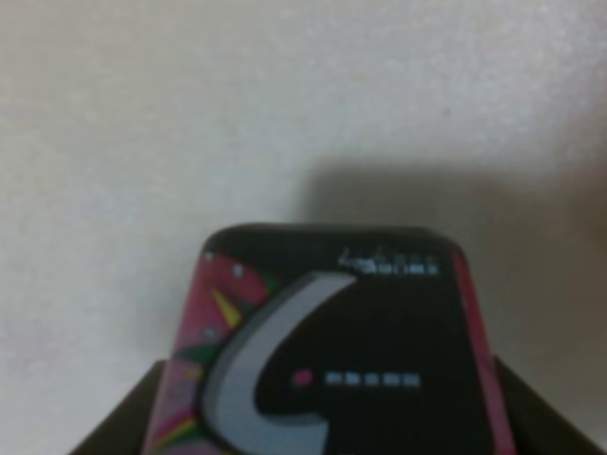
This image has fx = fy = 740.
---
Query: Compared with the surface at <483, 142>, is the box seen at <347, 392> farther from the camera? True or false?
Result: false
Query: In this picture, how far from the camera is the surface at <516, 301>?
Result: 15.5 centimeters
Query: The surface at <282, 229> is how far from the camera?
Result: 11.3 centimeters
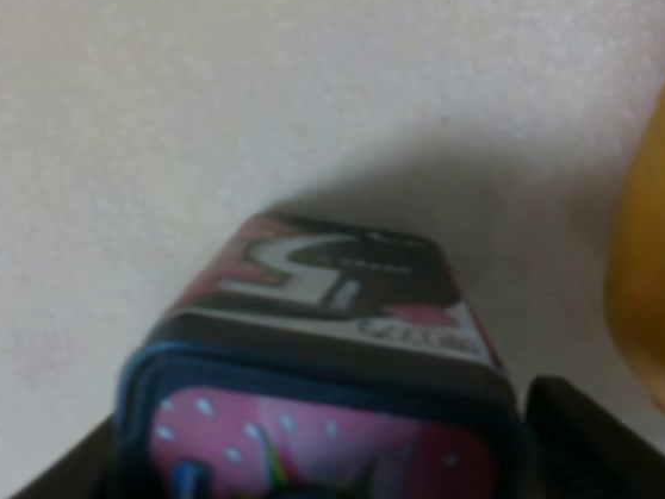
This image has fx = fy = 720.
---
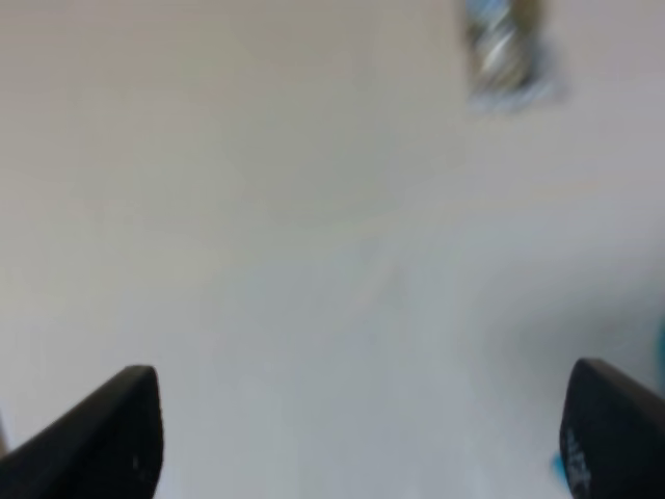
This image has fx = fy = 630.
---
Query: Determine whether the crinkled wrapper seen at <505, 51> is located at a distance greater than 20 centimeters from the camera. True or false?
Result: true
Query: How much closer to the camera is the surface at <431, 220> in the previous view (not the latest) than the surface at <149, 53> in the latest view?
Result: 26.3 centimeters
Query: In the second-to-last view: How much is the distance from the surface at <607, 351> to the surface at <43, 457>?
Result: 12.4 centimeters
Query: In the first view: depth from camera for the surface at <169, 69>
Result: 14.4 centimeters
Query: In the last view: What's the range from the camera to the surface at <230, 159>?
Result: 41.0 centimeters
